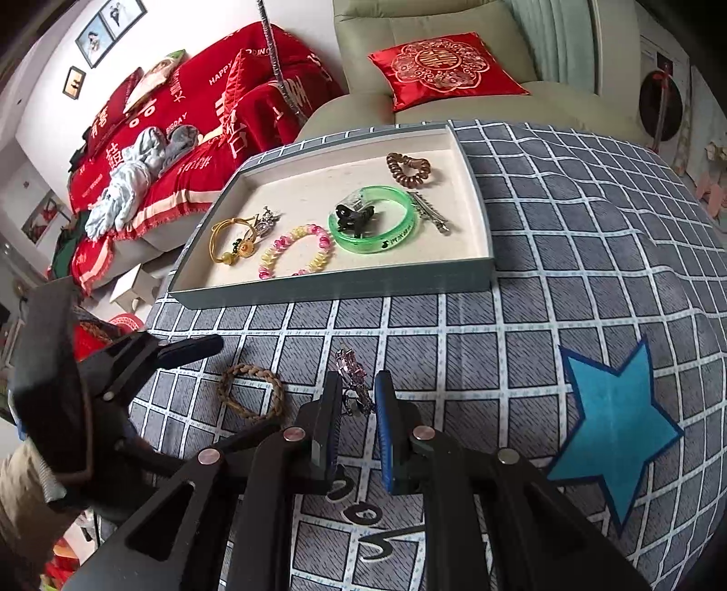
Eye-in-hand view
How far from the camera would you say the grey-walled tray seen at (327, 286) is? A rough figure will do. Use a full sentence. The camera sees the grey-walled tray seen at (327, 286) at a depth of 20cm.
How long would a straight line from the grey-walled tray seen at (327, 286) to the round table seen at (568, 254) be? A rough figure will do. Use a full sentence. The straight-line distance between the grey-walled tray seen at (327, 286) and the round table seen at (568, 254) is 19cm.
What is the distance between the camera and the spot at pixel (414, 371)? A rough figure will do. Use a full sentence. Measured from the camera, the spot at pixel (414, 371) is 17cm away.
